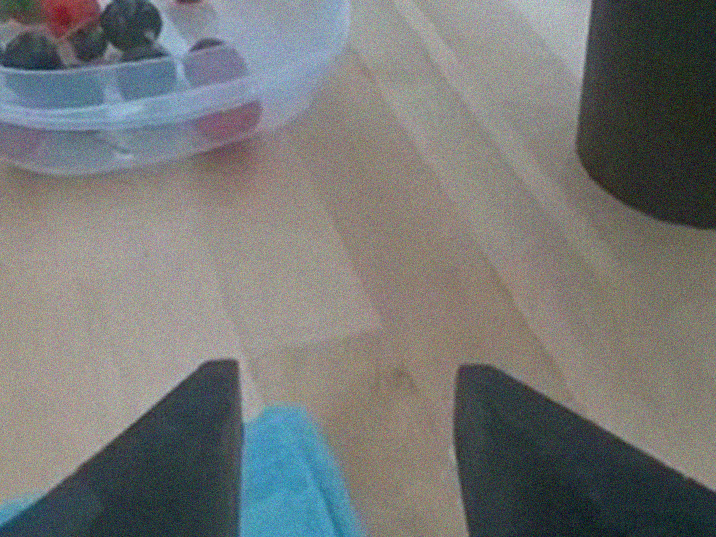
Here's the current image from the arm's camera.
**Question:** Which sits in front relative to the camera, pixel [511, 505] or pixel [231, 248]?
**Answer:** pixel [511, 505]

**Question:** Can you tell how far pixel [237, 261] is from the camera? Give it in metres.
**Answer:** 0.300

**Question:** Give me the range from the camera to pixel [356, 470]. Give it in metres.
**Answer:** 0.244

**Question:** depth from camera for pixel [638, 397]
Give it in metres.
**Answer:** 0.275

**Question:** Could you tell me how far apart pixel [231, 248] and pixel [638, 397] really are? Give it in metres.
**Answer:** 0.139

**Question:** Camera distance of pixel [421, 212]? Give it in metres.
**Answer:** 0.328

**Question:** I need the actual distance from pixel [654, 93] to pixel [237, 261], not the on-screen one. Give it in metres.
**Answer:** 0.154

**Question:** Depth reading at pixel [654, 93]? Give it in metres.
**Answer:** 0.313

